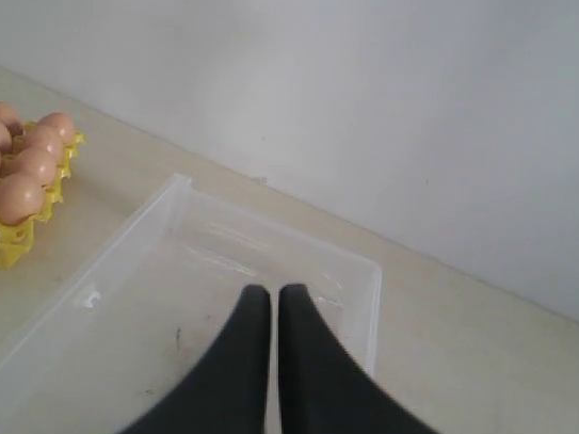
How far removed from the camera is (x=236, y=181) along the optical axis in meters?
0.743

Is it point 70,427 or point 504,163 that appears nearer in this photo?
point 70,427

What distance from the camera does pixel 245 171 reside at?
0.745m

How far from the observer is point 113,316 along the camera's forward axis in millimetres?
471

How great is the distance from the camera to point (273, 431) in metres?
0.425

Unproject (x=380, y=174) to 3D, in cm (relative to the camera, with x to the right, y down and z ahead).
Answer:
(11.6, -5.5, 67.3)

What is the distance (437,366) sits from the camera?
54.6 cm

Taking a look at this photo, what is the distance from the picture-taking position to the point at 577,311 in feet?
2.200

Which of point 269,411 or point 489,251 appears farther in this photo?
point 489,251

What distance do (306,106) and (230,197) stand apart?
0.159 m

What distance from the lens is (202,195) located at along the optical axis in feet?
1.846

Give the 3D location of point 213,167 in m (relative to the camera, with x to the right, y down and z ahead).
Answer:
(-0.110, -0.071, 0.756)

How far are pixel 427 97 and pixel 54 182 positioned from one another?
41.7 cm

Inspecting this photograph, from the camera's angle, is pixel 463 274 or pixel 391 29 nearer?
pixel 391 29

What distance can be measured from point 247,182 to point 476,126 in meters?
0.316

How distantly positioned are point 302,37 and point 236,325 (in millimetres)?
573

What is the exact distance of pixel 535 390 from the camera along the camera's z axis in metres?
0.562
